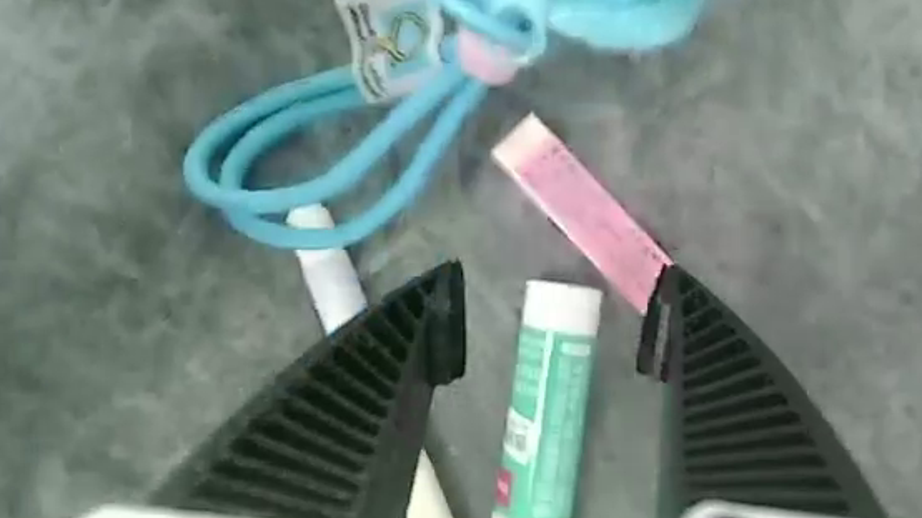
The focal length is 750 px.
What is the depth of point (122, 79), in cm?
20.2
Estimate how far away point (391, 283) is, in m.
0.203
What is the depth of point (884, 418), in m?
0.209
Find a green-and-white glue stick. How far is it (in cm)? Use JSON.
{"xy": [540, 428], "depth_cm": 18.9}
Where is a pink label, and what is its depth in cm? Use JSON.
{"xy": [581, 207], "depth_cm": 20.3}
